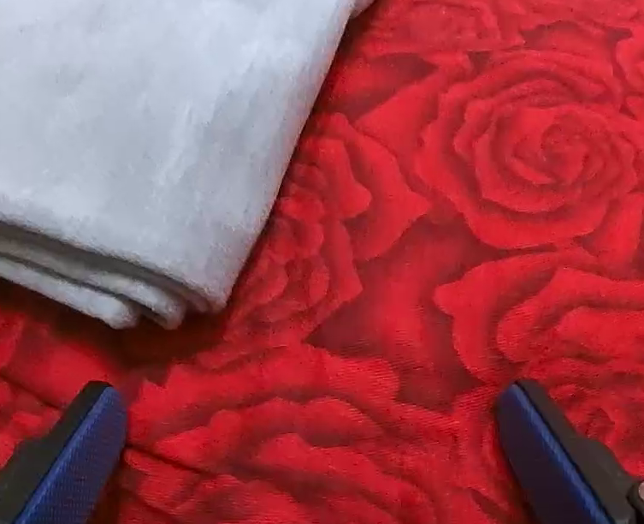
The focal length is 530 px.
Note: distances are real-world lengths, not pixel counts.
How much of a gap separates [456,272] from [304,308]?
0.038 metres

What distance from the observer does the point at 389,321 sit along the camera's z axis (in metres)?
0.122

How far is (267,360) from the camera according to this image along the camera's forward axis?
0.122m

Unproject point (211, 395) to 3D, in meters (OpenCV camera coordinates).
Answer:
(-0.026, 0.031, 0.119)

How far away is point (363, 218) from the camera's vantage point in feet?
0.452

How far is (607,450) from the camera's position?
81mm

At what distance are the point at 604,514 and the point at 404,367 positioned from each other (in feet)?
0.190

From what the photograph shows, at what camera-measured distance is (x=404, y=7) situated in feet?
0.630

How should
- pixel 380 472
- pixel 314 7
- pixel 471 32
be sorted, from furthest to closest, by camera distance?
pixel 471 32 → pixel 314 7 → pixel 380 472

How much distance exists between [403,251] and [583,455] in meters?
0.068

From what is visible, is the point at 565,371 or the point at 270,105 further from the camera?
the point at 270,105

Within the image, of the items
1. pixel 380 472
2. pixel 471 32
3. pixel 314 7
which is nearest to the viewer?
pixel 380 472

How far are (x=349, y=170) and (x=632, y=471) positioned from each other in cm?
10.7

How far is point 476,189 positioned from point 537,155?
2.4 centimetres

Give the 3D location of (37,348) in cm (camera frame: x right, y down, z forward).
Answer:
(-7.9, 2.5, 13.0)

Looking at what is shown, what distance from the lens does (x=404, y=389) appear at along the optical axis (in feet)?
0.372

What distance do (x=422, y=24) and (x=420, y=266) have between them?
10.8 cm

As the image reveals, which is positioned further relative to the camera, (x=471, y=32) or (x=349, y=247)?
(x=471, y=32)

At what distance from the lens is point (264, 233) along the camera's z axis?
14.0 cm

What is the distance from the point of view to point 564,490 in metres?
0.077

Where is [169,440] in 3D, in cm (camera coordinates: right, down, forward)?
(-3.5, 4.2, 11.4)

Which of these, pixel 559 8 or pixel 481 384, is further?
pixel 559 8

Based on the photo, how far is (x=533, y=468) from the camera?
89 millimetres
